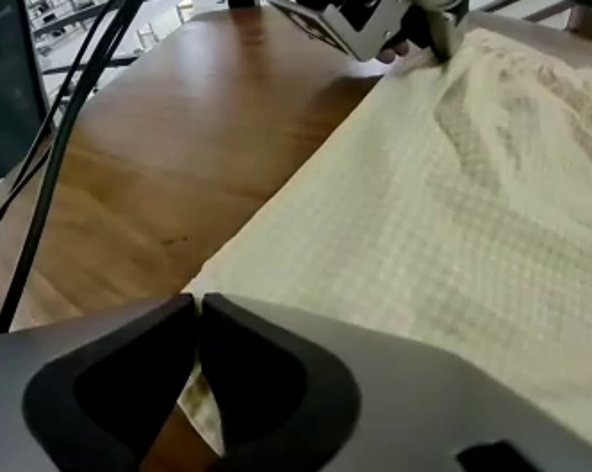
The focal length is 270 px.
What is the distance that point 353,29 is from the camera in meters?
0.13

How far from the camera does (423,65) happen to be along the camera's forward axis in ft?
0.67

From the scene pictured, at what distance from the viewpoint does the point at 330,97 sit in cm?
20.2

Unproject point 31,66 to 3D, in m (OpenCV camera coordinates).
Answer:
(-0.327, -0.204, 0.182)

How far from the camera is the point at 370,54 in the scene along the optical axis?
14.6 centimetres

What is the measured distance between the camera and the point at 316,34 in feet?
0.49

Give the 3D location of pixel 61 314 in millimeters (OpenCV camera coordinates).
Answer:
(-127, 55, 119)

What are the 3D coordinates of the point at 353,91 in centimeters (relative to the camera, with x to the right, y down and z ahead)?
(5.3, -11.3, 20.5)

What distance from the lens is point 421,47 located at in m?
0.20

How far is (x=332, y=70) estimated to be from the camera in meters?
0.22

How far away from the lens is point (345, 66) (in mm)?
225

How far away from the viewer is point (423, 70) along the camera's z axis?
19.9 cm
